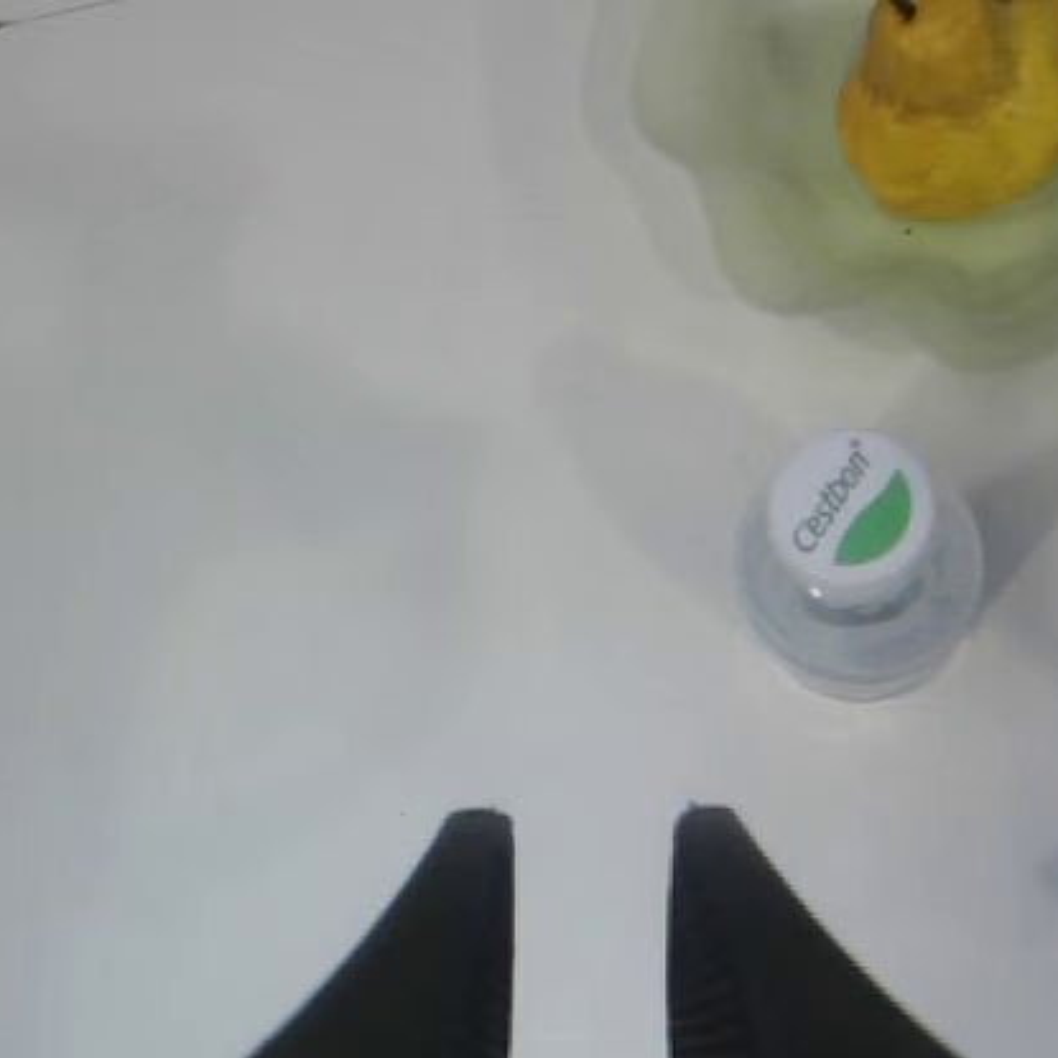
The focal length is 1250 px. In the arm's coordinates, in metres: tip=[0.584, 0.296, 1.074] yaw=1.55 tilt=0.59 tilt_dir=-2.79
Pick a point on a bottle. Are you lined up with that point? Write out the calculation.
Bottle: at (860, 559)
Going straight down, the gripper lands at: (795, 831)
Offset right in the image ~ 0.025 m
Offset up in the image ~ 0.056 m
Image right, in the arm's axes = (cos(yaw), sin(yaw)) = (cos(1.55), sin(1.55)) = (0.021, 1.000)
Image up, in the arm's axes = (-sin(yaw), cos(yaw)) = (-1.000, 0.021)
Move = offset right * image right + offset up * image up = 0.025 * (0.021, 1.000) + 0.056 * (-1.000, 0.021) = (-0.055, 0.026) m
Target = tip + move = (0.584, 0.296) + (-0.055, 0.026) = (0.529, 0.322) m
Distance to move = sqrt((-0.055)**2 + 0.026**2) = 0.061 m
Lined up (within 0.02 m)? 0.061 >= 0.02, so no
